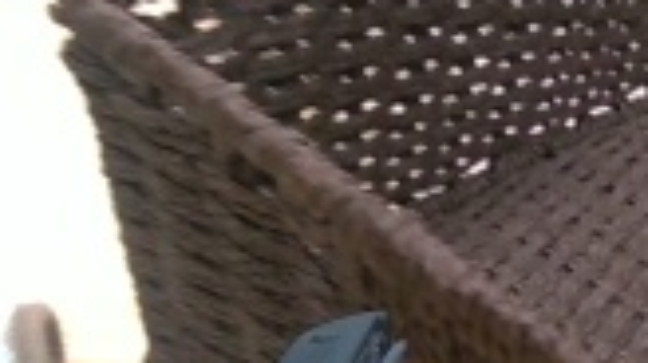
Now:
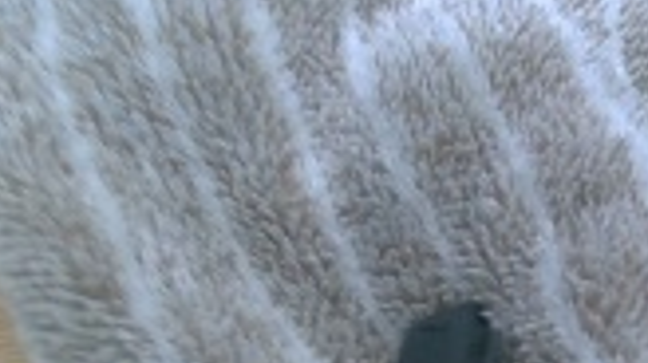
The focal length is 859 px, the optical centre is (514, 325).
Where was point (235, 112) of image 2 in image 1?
out of view
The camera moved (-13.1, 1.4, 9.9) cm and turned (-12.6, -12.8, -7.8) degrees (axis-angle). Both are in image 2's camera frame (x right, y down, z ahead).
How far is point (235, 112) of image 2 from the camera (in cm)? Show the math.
Same point in image 1: out of view, so can't triangulate
Depth by eye ~ 11.8 cm
